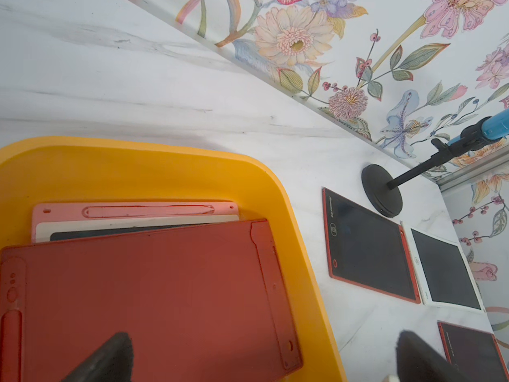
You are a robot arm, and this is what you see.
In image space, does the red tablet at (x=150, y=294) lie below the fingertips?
no
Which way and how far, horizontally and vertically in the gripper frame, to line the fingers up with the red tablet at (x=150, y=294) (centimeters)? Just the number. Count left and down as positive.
9.3, 7.8
